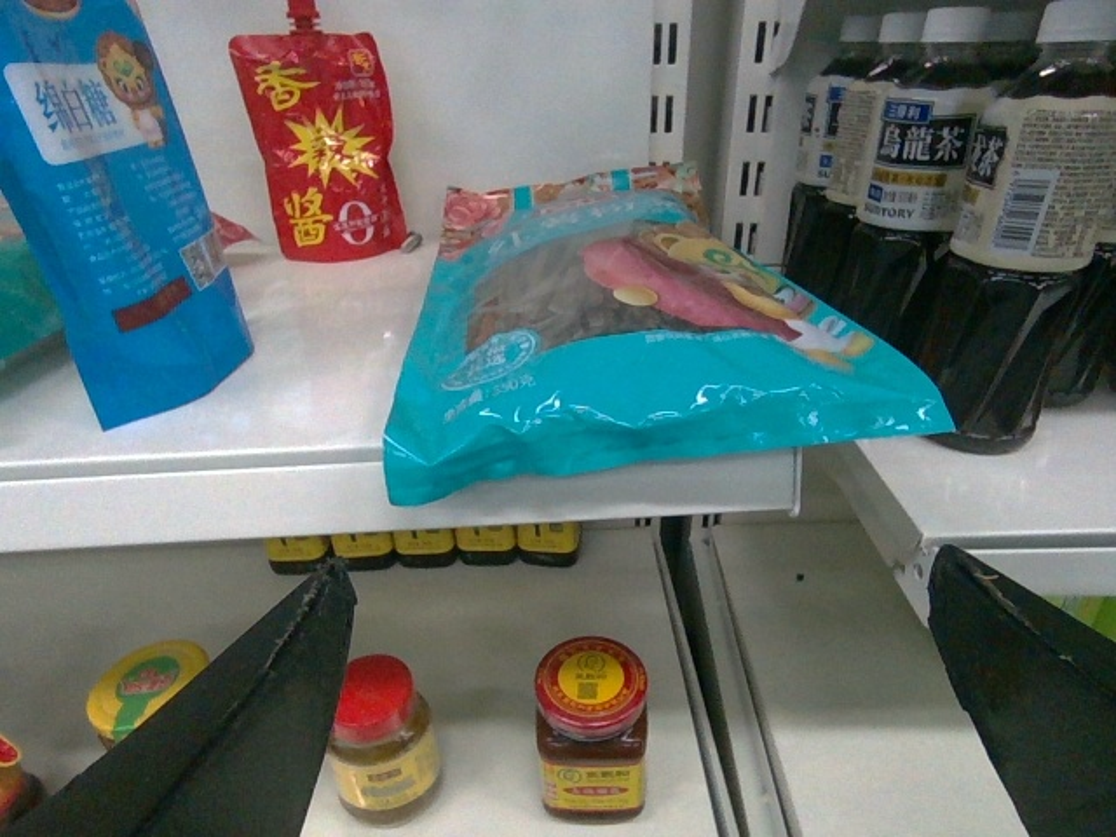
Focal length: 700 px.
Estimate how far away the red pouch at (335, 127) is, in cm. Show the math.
Physical size ≈ 9.3 cm
Edge pixels: (259, 147), (389, 113)
Size in pixels = √((389 − 259)² + (147 − 113)²) = 134 px
Depth = focal length × physical size ÷ size in pixels = 700 × 9.3 ÷ 134 = 48.6 cm
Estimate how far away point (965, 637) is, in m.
0.092
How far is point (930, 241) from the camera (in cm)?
39.4
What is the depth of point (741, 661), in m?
0.603
